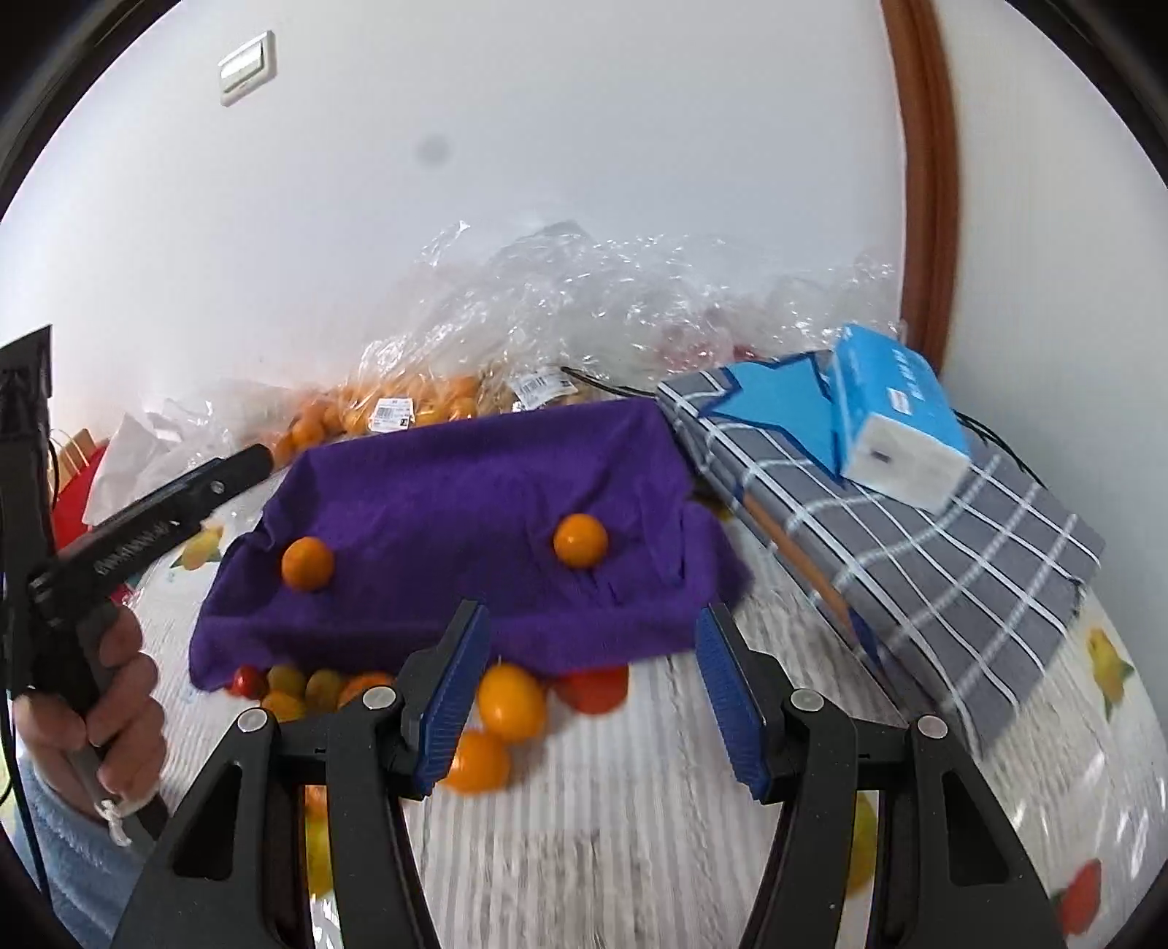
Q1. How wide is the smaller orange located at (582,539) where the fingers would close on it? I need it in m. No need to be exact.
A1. 0.03 meters or so.

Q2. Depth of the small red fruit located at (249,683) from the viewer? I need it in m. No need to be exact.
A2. It's 0.20 meters away.

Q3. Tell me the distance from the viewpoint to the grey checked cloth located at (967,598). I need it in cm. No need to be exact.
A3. Looks like 19 centimeters.

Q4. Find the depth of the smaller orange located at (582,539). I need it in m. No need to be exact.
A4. 0.25 meters, roughly.

